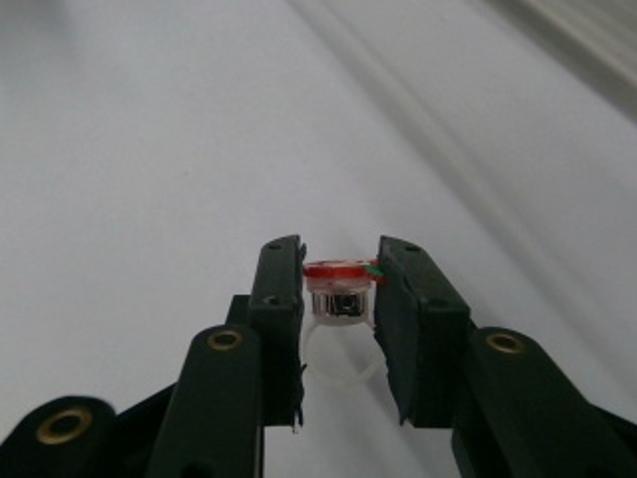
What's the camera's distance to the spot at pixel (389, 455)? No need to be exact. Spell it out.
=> One hundred twenty-four millimetres
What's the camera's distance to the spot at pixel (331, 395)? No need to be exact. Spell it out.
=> One hundred thirty-two millimetres
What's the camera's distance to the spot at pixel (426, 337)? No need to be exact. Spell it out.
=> Seventy-two millimetres
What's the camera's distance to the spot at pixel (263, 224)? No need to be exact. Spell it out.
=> One hundred sixty millimetres
